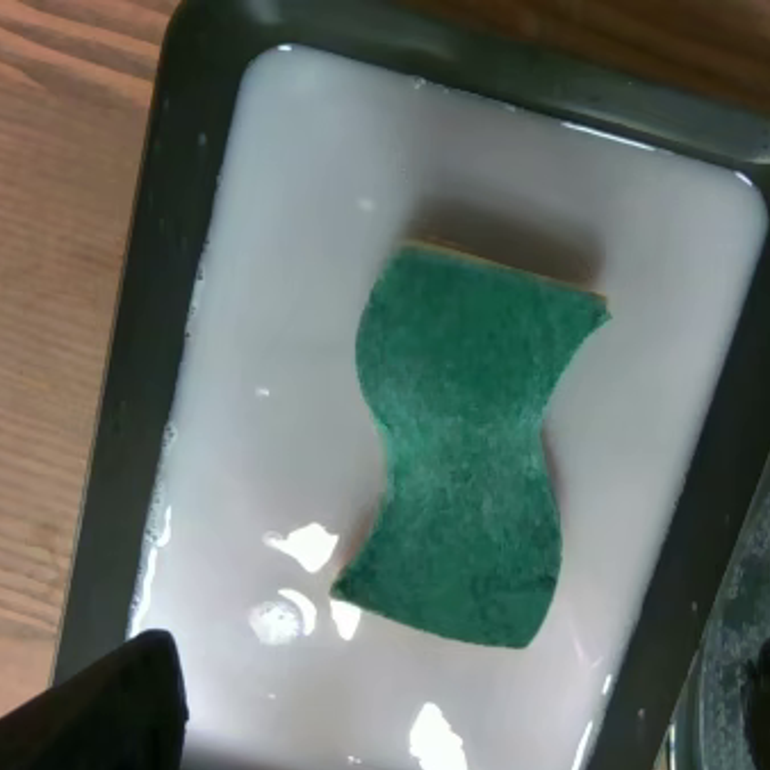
Prompt: what's the in-plane offset to the sponge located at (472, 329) from the tool tip's line
I need it in centimeters.
Response: Slide 0.3 centimeters right and 0.1 centimeters up.

